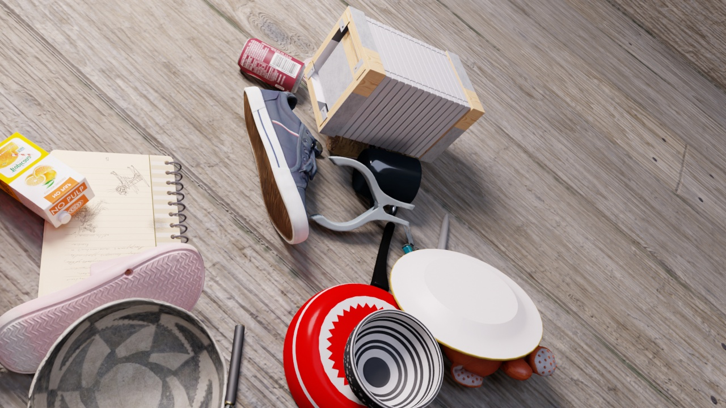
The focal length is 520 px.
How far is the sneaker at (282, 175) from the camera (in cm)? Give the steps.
Edge pixels: (266, 89), (303, 242)
Actual size across the view: about 24.4 cm
Apparent size = sqrt((303 - 266)^2 + (242 - 89)^2) = 157 px
Depth = focal length * actual size / apparent size = 520 * 24.4 / 157 = 80.8 cm
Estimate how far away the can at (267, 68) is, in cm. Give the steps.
Edge pixels: (241, 51), (300, 81)
Actual size across the view: about 12.0 cm
Apparent size = sqrt((300 - 241)^2 + (81 - 51)^2) = 66 px
Depth = focal length * actual size / apparent size = 520 * 12.0 / 66 = 94.5 cm
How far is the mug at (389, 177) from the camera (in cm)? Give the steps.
Edge pixels: (351, 175), (421, 175)
Actual size across the view: about 11.8 cm
Apparent size = 421 - 351 = 70 px
Depth = focal length * actual size / apparent size = 520 * 11.8 / 70 = 87.7 cm
